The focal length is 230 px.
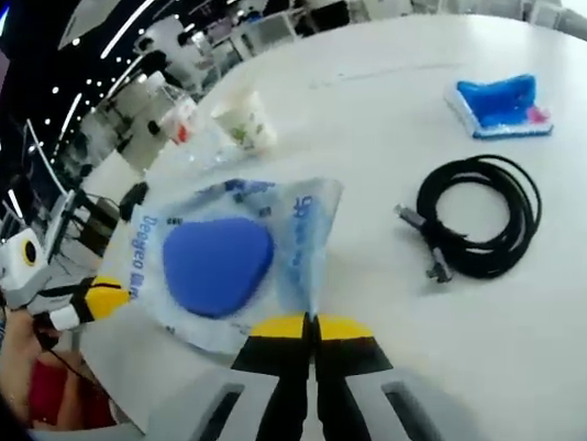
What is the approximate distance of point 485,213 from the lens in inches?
5.35

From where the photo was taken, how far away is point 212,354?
16.9cm

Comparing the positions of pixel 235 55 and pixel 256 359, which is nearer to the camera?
pixel 256 359

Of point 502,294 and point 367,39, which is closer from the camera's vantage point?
point 502,294

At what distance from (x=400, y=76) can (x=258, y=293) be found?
1.192 feet

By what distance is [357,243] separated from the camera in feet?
0.574

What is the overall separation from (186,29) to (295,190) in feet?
11.607

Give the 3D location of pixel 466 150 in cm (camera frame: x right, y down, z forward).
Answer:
(16.6, -6.7, 17.2)

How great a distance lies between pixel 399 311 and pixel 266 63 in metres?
0.802

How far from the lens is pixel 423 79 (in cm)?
26.3

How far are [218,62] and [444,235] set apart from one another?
10.916ft

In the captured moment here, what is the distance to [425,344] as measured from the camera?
0.113 meters

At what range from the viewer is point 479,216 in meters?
0.138

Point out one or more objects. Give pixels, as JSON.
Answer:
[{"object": "clear pouch", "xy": [229, 255]}, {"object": "worktop", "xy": [525, 326]}]

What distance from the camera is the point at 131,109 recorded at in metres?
3.578

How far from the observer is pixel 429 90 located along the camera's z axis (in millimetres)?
244

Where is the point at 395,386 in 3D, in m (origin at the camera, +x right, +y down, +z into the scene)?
(0.030, 0.053, 0.054)

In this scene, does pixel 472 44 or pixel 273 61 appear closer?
pixel 472 44
